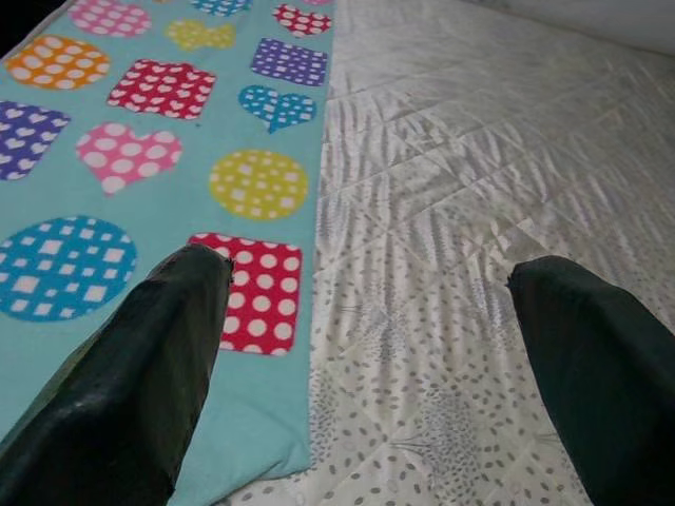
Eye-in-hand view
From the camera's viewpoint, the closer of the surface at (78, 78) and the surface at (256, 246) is the surface at (256, 246).
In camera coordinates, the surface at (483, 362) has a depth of 0.480 m.
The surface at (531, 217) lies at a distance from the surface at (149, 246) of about 0.538 m.
